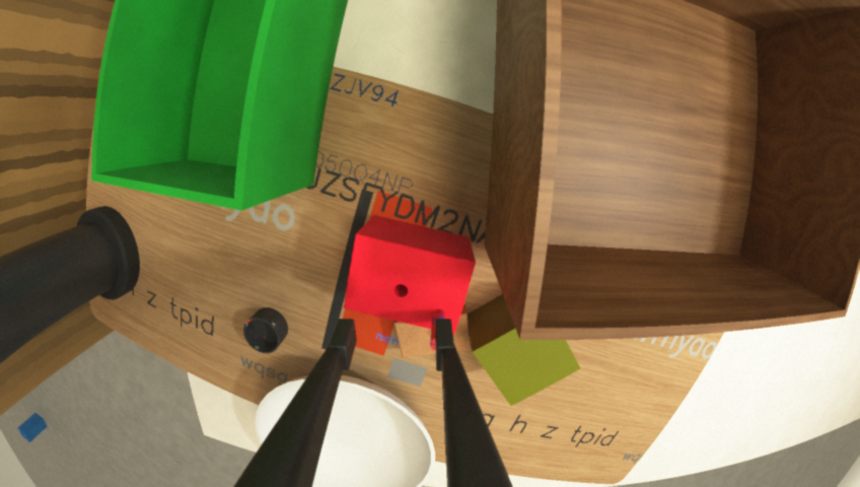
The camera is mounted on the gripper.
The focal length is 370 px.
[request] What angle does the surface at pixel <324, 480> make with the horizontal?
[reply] 60 degrees
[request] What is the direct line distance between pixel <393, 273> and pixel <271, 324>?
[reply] 12.1 cm
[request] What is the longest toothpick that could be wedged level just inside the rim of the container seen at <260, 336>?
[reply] 2.9 cm
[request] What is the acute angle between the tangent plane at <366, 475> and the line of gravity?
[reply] 44 degrees
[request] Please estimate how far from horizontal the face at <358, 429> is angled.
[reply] 0 degrees
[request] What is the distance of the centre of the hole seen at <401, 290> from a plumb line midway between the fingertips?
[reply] 0.6 cm
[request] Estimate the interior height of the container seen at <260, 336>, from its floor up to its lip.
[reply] 1.6 cm
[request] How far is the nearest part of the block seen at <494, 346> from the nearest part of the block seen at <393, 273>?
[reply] 1.8 cm
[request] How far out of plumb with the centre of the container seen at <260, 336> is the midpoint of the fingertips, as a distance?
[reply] 13.4 cm
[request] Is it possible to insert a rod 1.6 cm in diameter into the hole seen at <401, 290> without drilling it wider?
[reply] no
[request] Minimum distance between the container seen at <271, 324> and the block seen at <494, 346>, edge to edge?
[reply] 14.2 cm
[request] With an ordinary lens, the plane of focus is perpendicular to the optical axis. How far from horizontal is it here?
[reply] 15 degrees
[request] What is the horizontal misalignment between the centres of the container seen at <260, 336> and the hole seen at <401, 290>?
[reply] 12.9 cm
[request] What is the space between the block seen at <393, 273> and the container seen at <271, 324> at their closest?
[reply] 7.7 cm
